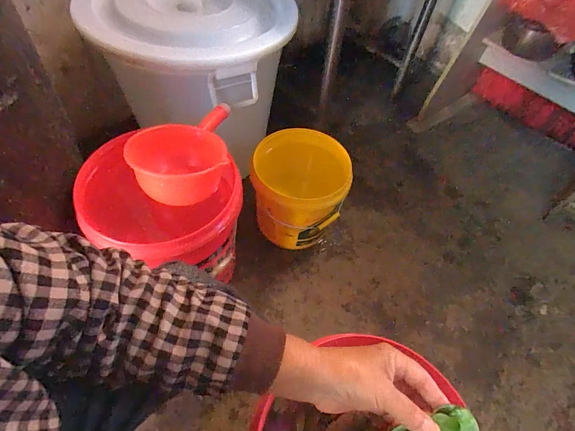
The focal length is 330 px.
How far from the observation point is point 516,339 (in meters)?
0.867

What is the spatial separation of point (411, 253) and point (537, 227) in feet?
1.638

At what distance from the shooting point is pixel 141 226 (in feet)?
2.158

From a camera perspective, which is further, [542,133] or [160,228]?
[542,133]

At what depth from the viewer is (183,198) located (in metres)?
0.594

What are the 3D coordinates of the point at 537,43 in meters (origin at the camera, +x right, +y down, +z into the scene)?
(0.759, -0.522, 0.993)

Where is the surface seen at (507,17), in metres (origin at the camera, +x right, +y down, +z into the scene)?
(0.684, -0.615, 1.018)

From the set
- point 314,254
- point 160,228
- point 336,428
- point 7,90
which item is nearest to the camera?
point 7,90

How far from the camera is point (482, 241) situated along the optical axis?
3.400ft

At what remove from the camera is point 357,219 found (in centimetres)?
105.2

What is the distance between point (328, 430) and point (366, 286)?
0.413 metres

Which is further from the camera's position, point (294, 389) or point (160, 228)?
point (160, 228)

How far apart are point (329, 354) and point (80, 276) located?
0.752 feet

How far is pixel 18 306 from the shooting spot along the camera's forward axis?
221 millimetres

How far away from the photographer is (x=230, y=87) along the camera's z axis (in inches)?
28.04

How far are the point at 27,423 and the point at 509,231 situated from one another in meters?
1.265

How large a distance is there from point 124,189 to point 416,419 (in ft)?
1.993

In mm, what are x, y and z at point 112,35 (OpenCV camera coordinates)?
(-357, -367, 669)

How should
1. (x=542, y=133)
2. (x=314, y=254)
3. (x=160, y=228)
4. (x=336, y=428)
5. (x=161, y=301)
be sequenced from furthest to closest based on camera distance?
(x=542, y=133) > (x=314, y=254) > (x=160, y=228) > (x=336, y=428) > (x=161, y=301)

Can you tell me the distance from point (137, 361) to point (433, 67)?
161.5 centimetres

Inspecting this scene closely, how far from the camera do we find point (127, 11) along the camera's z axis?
731 millimetres

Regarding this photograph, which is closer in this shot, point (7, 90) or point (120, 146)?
point (7, 90)

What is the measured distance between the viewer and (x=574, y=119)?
1.233 metres
